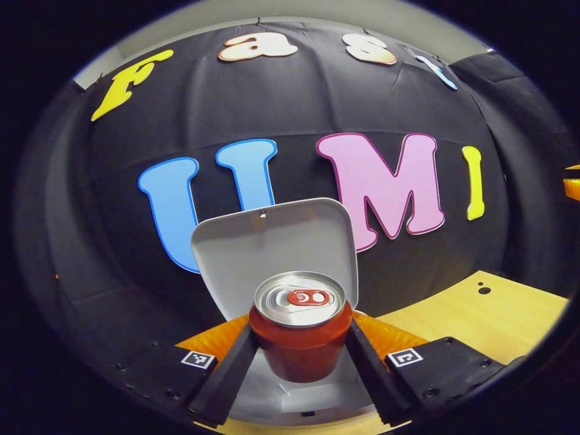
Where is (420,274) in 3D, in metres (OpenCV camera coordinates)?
(0.409, 0.203, 0.483)

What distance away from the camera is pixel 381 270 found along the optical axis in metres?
0.464

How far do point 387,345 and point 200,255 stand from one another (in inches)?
8.40

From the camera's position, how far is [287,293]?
10.8 centimetres

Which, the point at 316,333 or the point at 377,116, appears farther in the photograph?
the point at 377,116

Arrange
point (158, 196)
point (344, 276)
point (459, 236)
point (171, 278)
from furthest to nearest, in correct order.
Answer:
point (459, 236), point (171, 278), point (158, 196), point (344, 276)

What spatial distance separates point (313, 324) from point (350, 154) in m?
0.399

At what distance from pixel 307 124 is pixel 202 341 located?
445mm

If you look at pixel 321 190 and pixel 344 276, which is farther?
pixel 321 190

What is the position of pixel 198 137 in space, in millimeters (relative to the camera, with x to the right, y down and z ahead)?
(-204, -201, 359)

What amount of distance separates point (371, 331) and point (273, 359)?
0.234 feet

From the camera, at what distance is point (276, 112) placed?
373 millimetres

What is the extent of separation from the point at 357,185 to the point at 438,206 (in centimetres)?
27.7

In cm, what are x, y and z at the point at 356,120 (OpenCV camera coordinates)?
(15.5, -26.6, 38.8)

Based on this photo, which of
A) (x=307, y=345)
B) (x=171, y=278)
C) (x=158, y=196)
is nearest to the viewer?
(x=307, y=345)

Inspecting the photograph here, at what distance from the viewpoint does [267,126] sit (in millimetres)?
375

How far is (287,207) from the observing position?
0.688 ft

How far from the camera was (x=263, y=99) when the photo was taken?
0.364 m

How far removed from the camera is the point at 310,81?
1.202ft

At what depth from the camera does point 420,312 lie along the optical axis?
1.558ft

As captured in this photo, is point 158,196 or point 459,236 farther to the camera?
point 459,236

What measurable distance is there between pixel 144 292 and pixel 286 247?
20.47 inches

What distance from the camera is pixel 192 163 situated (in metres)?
0.360
